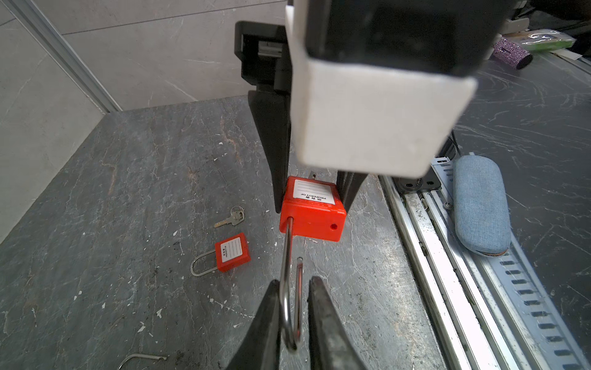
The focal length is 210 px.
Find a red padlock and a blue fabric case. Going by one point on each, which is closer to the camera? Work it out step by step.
Red padlock: at (312, 204), depth ≈ 12.3 cm
Blue fabric case: at (481, 208), depth ≈ 28.9 cm
Depths: 12.3 < 28.9
Answer: red padlock
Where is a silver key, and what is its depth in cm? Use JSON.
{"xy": [237, 215], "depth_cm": 36.1}
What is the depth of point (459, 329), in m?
0.246
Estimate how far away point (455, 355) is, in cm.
23.1
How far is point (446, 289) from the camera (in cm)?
26.8
